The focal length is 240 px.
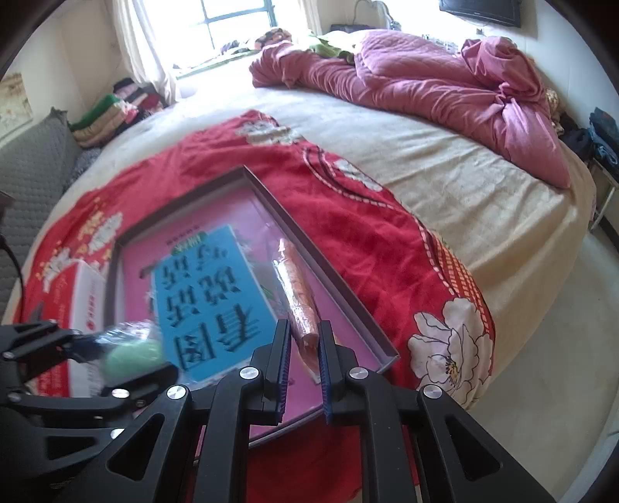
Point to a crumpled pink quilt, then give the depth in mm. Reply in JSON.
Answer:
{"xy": [444, 89], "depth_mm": 359}

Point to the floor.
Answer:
[542, 367]

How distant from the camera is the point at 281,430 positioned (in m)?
0.12

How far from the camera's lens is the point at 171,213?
0.30 metres

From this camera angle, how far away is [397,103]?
1.412 feet

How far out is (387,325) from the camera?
0.555 feet

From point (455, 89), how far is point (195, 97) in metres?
1.54

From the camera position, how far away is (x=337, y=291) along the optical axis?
7.33 inches

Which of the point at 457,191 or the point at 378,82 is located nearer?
the point at 457,191

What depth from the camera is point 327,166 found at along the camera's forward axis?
0.29m

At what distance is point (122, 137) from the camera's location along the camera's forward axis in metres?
1.06

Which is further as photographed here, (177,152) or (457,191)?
(177,152)

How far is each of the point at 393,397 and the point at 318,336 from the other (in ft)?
0.17

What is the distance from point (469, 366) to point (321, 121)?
52.5 centimetres

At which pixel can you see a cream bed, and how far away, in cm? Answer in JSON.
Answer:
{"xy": [444, 173], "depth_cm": 28.6}

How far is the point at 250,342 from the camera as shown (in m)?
0.18

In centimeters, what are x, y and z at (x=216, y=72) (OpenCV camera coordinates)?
(-98.4, -214.3, 187.9)

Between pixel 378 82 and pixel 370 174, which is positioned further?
pixel 378 82

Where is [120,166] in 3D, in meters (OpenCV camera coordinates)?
(-0.669, -0.358, 0.617)

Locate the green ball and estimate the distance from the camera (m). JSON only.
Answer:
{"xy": [134, 354], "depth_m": 0.115}

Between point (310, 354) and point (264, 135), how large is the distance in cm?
45.8
